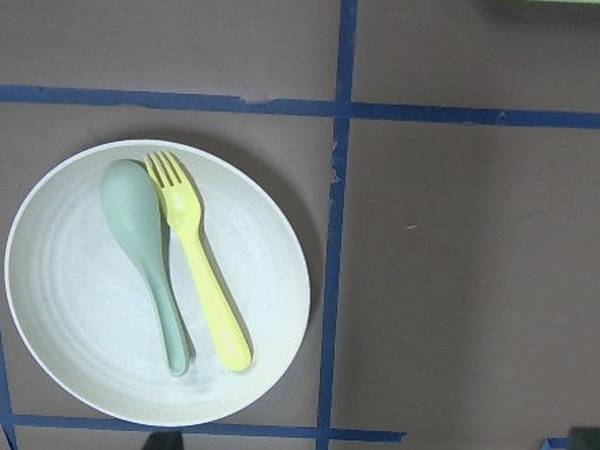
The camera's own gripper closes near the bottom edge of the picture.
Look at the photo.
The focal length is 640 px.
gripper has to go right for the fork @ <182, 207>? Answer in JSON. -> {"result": false}
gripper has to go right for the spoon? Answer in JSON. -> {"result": false}
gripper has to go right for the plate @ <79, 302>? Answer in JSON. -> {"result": false}
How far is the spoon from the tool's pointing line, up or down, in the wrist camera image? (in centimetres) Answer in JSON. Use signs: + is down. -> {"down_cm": -4.1}
